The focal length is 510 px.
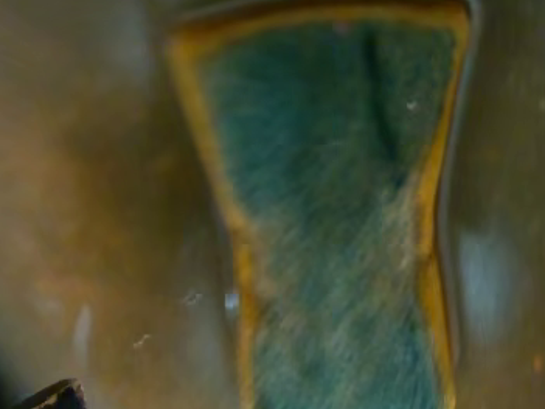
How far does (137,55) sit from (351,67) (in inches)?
1.79

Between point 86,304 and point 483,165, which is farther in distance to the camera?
point 86,304

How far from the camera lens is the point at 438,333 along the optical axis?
13.5 cm

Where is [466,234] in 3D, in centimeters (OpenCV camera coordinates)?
(4.9, 0.7, 12.3)

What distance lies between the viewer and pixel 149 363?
0.480ft

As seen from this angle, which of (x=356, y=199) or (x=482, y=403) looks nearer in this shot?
(x=356, y=199)

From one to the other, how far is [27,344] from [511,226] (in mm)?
133

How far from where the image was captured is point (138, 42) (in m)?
0.110

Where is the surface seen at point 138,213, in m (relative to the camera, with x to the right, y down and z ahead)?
(-0.032, 0.002, 0.127)

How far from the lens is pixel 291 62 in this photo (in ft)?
0.354

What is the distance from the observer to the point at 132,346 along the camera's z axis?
0.144 m

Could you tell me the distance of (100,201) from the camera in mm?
126

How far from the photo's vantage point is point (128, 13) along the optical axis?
108 millimetres

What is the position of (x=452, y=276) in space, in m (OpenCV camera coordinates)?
(0.047, 0.019, 0.128)

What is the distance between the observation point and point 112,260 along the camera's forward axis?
13.3 cm

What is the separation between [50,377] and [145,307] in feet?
0.124

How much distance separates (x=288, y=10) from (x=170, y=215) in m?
0.055

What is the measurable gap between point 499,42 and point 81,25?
0.088 m

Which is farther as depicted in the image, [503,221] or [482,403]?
[482,403]

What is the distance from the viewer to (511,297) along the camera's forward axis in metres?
0.130

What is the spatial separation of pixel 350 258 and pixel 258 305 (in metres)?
0.028
